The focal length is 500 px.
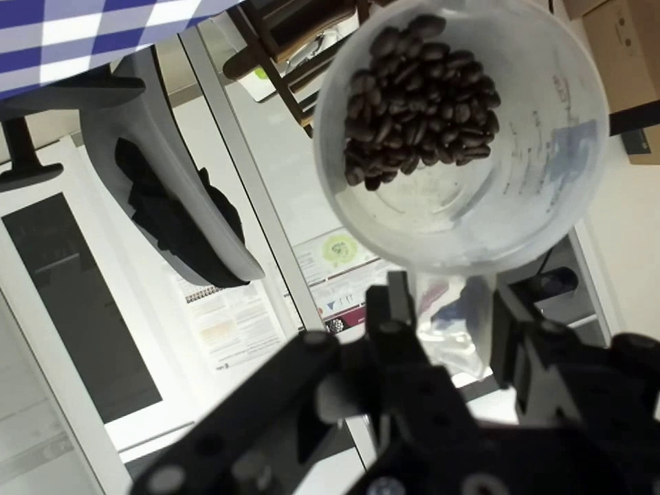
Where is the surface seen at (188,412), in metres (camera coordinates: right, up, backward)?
(-0.789, -0.918, -2.841)

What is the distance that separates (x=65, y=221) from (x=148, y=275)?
478mm

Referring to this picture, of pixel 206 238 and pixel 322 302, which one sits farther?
pixel 322 302

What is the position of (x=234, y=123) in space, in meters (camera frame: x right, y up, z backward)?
(-0.457, 0.594, -2.429)

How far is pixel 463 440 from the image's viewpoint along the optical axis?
84mm

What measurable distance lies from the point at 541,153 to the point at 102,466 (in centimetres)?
322.1

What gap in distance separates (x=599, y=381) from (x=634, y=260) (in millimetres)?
2675

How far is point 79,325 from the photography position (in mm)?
2696

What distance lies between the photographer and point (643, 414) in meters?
0.091

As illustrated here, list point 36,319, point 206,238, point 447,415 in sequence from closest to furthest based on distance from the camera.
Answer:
point 447,415 < point 206,238 < point 36,319

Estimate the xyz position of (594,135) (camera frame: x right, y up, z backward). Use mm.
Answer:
(79, 34, -149)

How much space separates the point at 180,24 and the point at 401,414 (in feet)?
1.462

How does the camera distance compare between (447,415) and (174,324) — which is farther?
(174,324)

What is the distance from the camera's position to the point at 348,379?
0.118 m

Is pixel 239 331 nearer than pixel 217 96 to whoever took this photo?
No

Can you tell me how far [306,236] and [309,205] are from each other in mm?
169

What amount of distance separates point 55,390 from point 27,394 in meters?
0.198

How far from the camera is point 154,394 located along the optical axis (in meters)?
2.807

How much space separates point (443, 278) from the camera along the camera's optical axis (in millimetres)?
163

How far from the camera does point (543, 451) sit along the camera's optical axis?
0.090 m

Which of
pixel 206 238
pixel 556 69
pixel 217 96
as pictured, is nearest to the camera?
pixel 556 69

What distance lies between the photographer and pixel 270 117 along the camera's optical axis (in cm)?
248.6

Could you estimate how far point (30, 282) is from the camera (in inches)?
102.95
